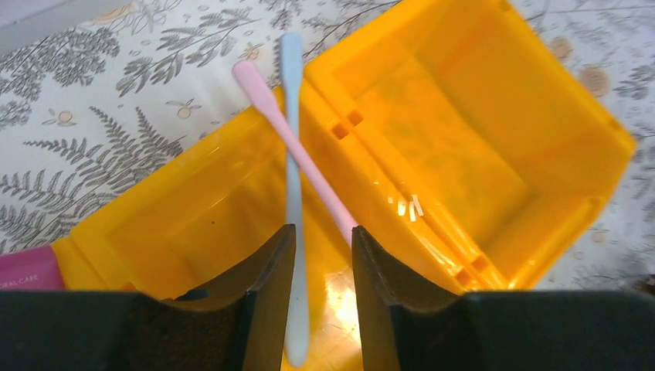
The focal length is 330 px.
how much distance between gripper fingers and the yellow bin at (470, 151)
Around 15.5 cm to the yellow bin at (470, 151).
My fingers vs the pink toothbrush: how far apart, left to right?
Approximately 3.7 cm left.
How far does the pink toothbrush lie from the point of view of this shot?
I'd estimate 15.6 cm.
